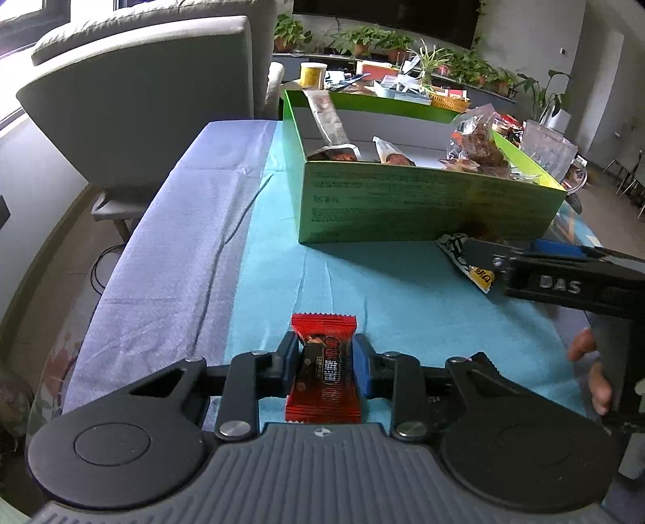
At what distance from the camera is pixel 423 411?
0.066m

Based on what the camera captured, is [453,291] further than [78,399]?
Yes

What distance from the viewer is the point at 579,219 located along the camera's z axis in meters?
0.347

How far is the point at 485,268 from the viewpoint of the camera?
190 mm

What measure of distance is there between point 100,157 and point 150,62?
1.202 ft

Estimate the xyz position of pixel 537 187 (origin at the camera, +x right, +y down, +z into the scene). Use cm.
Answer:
(20.2, -7.8, 22.4)

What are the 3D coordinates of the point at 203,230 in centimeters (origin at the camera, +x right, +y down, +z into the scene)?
(-9.6, -3.2, 23.0)

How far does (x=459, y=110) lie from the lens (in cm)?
95.2

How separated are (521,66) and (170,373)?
356.0 cm

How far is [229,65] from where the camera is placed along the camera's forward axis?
43.0 centimetres

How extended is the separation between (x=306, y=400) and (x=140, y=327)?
11.5cm

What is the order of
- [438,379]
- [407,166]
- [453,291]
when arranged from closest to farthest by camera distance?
[438,379] → [407,166] → [453,291]

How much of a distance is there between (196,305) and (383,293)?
0.409 feet

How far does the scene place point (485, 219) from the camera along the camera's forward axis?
0.799 feet

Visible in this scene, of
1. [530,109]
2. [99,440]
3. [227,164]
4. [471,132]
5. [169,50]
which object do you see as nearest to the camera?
[99,440]

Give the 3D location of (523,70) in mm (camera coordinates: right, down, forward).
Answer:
(2070, -2058, 2069)

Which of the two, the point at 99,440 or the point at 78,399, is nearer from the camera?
the point at 99,440

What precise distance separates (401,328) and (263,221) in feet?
0.459

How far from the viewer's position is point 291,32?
1.759m

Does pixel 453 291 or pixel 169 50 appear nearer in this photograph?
pixel 453 291

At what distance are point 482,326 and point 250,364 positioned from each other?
17.1 cm

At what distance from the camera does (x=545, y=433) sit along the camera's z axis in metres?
0.047

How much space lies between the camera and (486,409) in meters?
0.062
